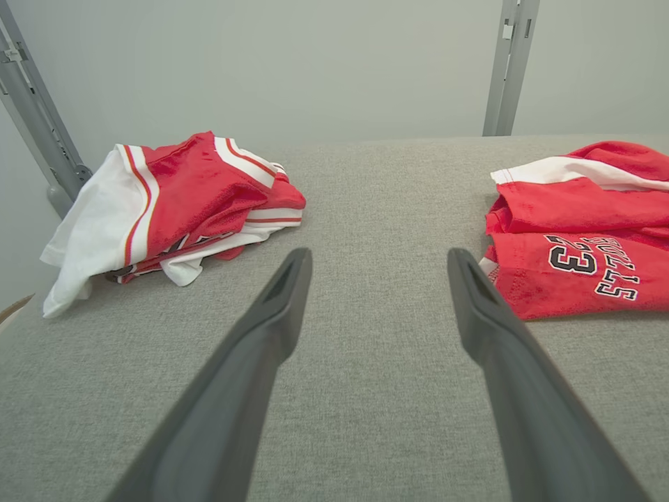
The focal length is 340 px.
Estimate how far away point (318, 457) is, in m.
0.177
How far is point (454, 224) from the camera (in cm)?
30.6
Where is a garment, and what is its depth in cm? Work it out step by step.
Pixel: (190, 199)
Edges: (52, 238), (288, 182)
Span in the image = √((288 - 52)² + (238 - 182)²) = 243 px
Physical span ≈ 19.8 cm
Distance from the camera = focal length · physical span / span in the image = 340 · 19.8 / 243 = 27.7 cm
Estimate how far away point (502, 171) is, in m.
0.317
